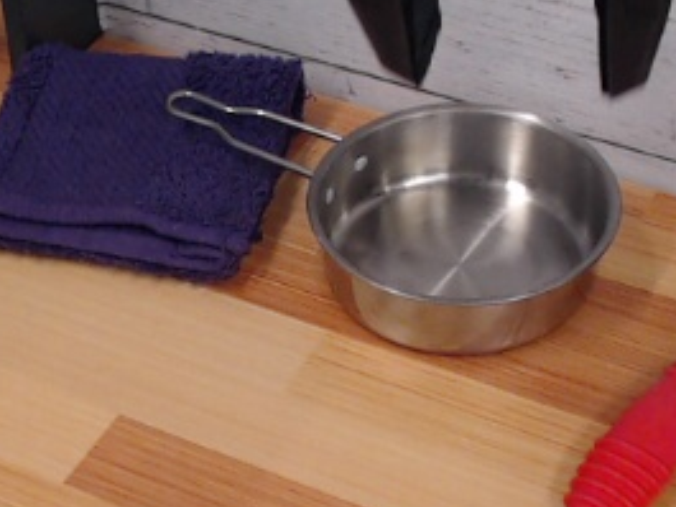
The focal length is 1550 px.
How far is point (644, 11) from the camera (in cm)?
36.6
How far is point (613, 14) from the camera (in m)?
0.37
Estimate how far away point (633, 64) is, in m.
0.38
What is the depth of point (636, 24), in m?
0.37
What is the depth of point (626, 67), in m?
0.39
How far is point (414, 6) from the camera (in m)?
0.40
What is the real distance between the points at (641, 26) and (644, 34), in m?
0.003
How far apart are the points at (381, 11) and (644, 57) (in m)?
0.07
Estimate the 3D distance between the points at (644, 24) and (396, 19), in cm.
6.1
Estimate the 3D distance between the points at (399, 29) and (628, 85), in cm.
6.0
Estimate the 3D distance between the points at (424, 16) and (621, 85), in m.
0.06
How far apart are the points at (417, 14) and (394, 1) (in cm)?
1.9
